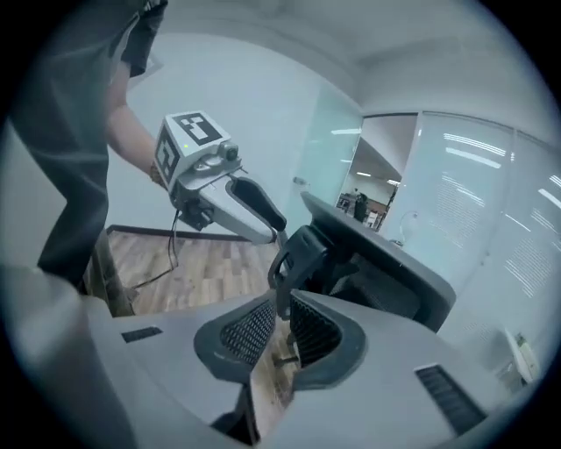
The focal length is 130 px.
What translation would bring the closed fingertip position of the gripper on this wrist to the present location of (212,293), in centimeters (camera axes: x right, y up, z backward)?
(-59.5, -54.9, -89.7)

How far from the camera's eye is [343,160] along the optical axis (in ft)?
5.91

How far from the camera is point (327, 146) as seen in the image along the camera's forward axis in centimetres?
162.3

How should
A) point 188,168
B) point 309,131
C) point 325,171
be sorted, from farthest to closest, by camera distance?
point 325,171
point 309,131
point 188,168

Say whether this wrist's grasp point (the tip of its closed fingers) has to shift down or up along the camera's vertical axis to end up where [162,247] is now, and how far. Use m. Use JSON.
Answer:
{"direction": "down", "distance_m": 0.222}

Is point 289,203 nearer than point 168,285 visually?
No

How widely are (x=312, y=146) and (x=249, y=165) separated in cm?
85.2

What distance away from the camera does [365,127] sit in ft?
5.48

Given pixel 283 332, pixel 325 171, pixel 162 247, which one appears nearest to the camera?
pixel 283 332

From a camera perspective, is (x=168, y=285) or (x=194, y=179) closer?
(x=194, y=179)

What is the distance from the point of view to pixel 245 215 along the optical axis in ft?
0.48

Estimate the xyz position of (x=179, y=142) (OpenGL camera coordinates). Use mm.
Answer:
(-107, 85, -105)

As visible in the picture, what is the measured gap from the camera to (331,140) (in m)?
1.60

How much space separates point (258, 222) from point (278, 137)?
63.22 inches

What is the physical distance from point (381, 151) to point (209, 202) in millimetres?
3126

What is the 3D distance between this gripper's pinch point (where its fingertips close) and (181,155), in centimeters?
15.6

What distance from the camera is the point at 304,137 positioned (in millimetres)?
1474

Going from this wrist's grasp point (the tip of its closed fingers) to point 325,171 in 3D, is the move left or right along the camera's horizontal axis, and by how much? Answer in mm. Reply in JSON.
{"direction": "right", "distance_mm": 645}

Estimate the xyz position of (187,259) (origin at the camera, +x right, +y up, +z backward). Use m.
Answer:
(-1.040, -0.383, -1.254)

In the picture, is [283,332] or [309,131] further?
[309,131]

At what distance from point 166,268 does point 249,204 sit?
146.4 centimetres

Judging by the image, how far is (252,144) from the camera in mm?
1339

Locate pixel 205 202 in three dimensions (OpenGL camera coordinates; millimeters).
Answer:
(-88, 26, -141)

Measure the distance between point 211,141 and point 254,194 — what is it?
9.3 centimetres

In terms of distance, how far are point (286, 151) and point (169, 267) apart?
1.83 m

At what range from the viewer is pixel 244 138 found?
4.202 feet

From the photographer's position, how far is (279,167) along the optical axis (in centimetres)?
157.2
